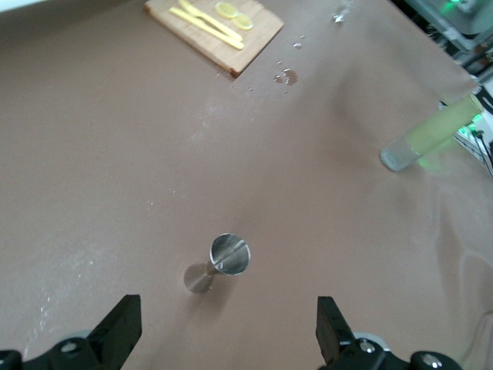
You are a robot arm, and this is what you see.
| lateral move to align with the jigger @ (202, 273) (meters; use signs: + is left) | 0.06 |
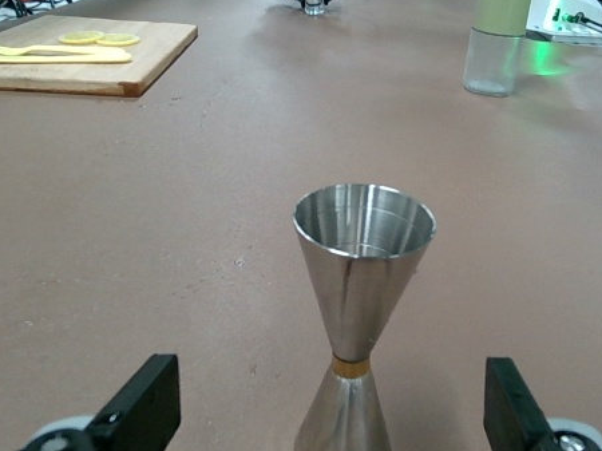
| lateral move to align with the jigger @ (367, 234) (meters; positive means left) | -0.01 |
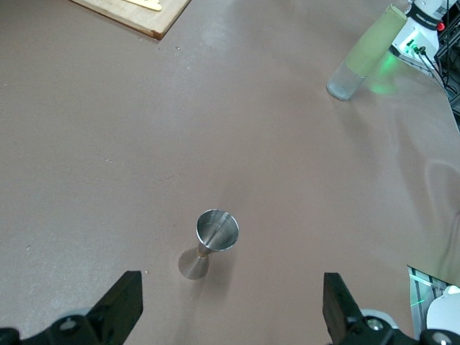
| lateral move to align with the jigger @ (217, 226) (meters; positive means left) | 0.03 |
